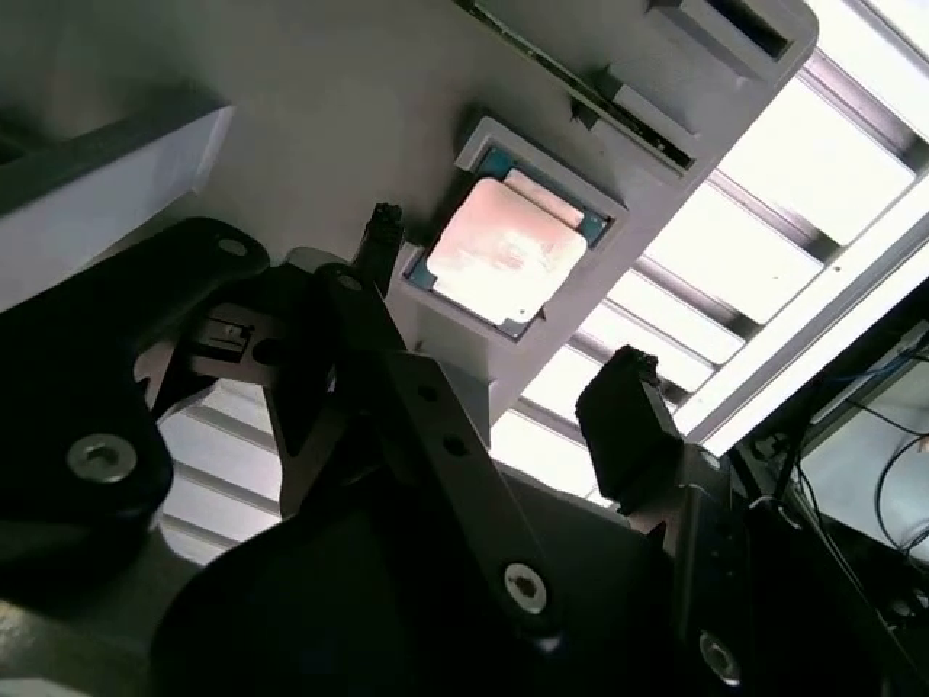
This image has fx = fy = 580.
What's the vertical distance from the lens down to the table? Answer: It's 19.3 cm up.
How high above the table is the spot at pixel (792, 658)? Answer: It's 15.1 cm up.
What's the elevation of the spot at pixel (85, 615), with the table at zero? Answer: Its height is 16.3 cm.
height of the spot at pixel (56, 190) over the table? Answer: Its height is 8.6 cm.
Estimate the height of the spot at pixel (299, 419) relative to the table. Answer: Its height is 11.3 cm.
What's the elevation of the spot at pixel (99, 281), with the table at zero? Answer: Its height is 11.9 cm.
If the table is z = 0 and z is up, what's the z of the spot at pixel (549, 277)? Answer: Its height is 2.0 cm.
